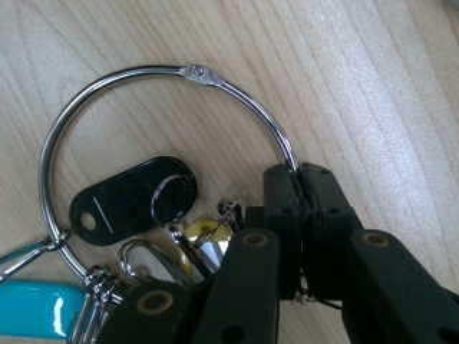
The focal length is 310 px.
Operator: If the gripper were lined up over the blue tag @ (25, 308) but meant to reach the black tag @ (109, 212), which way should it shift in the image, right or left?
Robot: Right.
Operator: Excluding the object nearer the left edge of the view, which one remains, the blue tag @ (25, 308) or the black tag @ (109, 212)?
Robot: The black tag.
